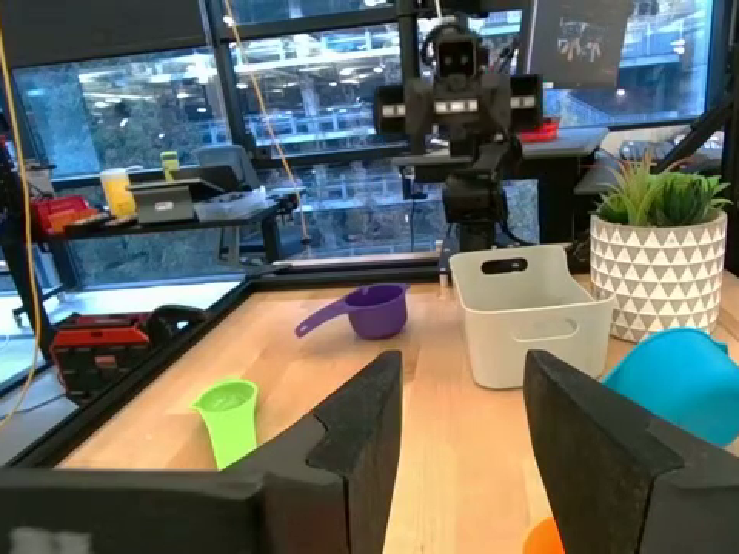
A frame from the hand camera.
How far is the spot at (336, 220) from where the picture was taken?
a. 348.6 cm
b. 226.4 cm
a
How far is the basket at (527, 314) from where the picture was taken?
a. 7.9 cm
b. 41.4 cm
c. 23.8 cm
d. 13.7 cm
b
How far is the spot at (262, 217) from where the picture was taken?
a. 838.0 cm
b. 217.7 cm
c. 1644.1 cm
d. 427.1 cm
b
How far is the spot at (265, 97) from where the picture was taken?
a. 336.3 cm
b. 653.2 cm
a
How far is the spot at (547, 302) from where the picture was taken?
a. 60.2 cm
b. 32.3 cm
a
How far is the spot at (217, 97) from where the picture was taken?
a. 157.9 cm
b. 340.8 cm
b
